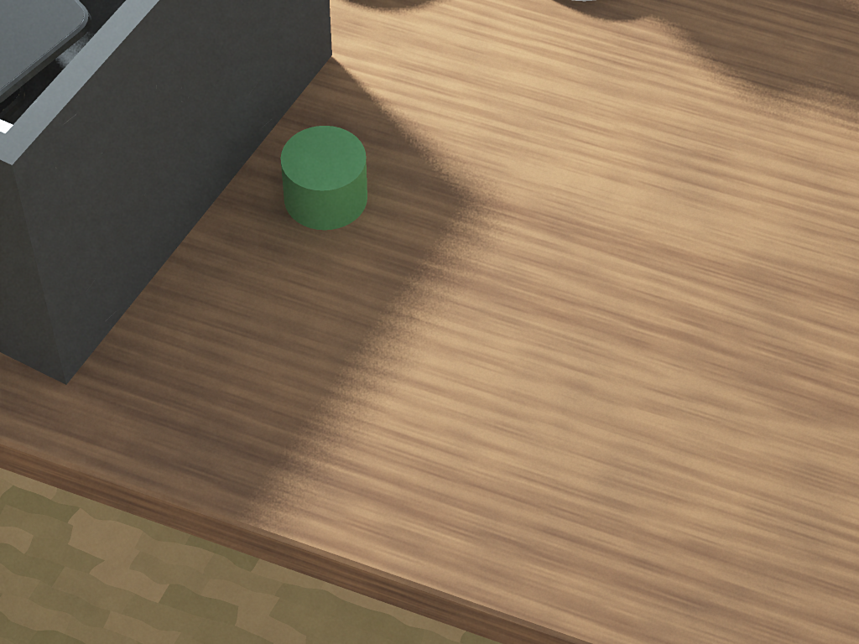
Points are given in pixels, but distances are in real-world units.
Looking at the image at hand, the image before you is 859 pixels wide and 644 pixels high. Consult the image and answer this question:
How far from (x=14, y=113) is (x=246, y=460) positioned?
0.263 metres

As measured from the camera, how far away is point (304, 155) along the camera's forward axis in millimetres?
1085

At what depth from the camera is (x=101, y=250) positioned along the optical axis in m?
1.012

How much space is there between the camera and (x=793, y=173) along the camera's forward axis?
112.2 cm

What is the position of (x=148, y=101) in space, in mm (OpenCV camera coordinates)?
(-135, -106, 992)

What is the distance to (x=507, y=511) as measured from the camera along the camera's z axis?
3.267 feet

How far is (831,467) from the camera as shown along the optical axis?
1.011 m

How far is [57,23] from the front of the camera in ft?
3.640

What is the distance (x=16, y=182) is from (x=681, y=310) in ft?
1.162

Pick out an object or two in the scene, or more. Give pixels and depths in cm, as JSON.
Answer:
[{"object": "cylinder", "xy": [324, 177], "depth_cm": 107.7}]

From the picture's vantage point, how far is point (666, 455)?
3.330 ft

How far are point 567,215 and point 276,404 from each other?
193mm

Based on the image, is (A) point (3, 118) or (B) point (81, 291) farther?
(A) point (3, 118)

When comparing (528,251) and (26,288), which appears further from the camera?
(528,251)

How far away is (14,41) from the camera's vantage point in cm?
111.0

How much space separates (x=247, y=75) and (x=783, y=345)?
1.020ft

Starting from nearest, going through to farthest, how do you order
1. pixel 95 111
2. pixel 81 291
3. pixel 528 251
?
pixel 95 111
pixel 81 291
pixel 528 251

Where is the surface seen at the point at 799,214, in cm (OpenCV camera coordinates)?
(19.8, -5.8, 110.5)
